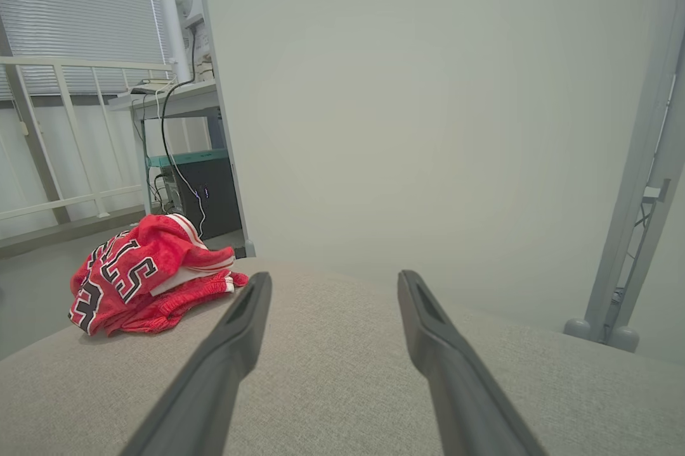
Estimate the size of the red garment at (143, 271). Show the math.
Real span ≈ 13.1 cm
Opposite edges: (121, 233), (175, 325)
Span in the image = √((175 − 121)² + (325 − 233)²) = 107 px
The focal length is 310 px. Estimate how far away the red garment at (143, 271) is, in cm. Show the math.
Distance = focal length × real span ÷ span in the image = 310 × 13.1 ÷ 107 = 38.0 cm
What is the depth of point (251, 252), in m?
1.144
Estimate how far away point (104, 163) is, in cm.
236.7
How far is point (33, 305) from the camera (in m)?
1.498
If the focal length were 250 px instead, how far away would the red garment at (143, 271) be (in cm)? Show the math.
Distance = focal length × real span ÷ span in the image = 250 × 13.1 ÷ 107 = 30.6 cm
